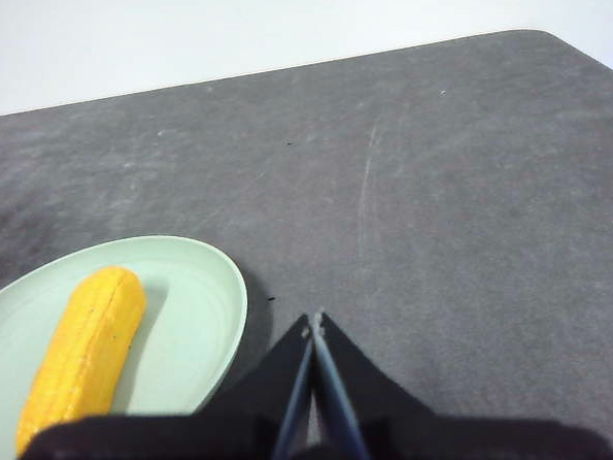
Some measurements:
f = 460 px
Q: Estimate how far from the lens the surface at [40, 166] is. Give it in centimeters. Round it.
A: 58 cm.
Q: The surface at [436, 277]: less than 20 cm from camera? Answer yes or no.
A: No.
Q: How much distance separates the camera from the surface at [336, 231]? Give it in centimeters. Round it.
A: 37 cm.
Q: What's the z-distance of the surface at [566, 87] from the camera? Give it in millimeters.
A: 516 mm.
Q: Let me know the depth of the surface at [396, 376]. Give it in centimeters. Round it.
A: 25 cm.
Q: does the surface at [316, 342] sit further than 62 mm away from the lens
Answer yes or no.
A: Yes.
